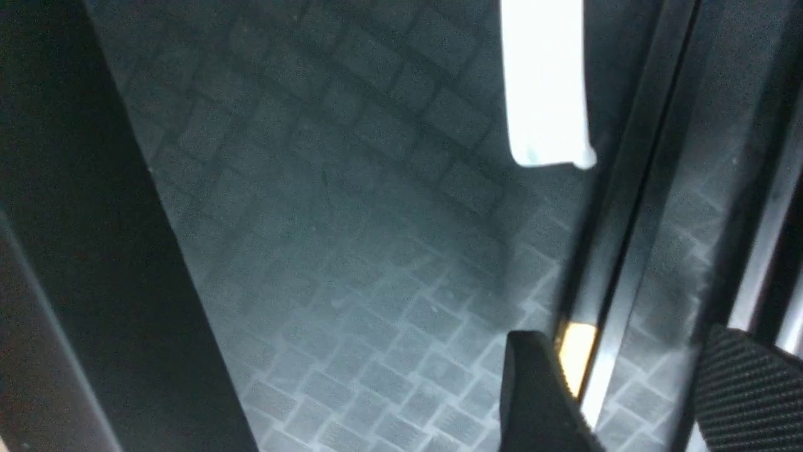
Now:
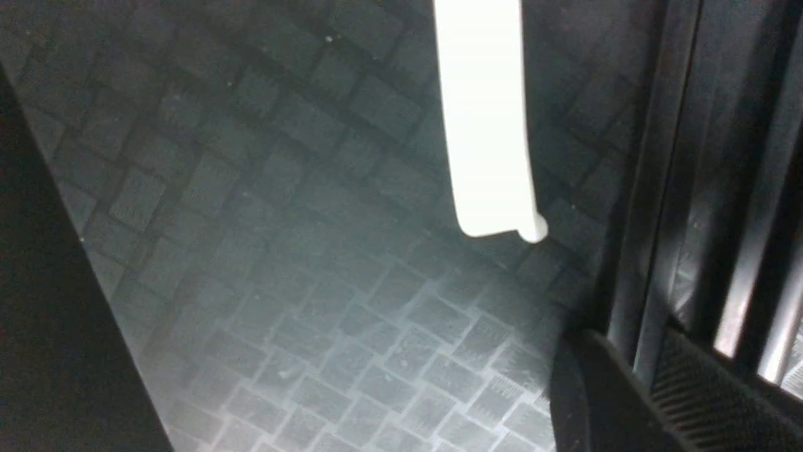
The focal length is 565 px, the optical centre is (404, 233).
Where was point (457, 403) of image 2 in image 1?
[498, 334]
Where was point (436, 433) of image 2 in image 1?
[478, 363]
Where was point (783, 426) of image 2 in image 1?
on the gripper
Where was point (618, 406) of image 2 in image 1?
on the gripper
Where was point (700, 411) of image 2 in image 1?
on the gripper
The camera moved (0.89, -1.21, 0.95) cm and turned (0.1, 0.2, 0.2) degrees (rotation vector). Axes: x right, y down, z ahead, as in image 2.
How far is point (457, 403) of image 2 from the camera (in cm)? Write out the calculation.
Match in image 1: (498, 334)
Lens distortion: small
Corrected for the turn = (498, 334) rotated by (-0.1, -0.2, -0.2) degrees = (496, 335)
Shift in y = 335 − 403 = -68 px
Pixels from centre = 335 − 233 = 102 px
Depth = (focal length × move down − pixels from centre × move ahead) ÷ shift = (565 × (-1.21) − 102 × 0.95) ÷ (-68) = (-683.65 − 96.9) ÷ (-68) = -780.55 ÷ (-68) = 11.5 cm
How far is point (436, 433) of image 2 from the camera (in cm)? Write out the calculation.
Match in image 1: (478, 363)
Lens distortion: small
Corrected for the turn = (478, 363) rotated by (-0.1, -0.2, -0.2) degrees = (476, 364)
Shift in y = 364 − 433 = -69 px
Pixels from centre = 364 − 233 = 131 px
Depth = (focal length × move down − pixels from centre × move ahead) ÷ shift = (565 × (-1.21) − 131 × 0.95) ÷ (-69) = (-683.65 − 124.45) ÷ (-69) = -808.1 ÷ (-69) = 11.7 cm
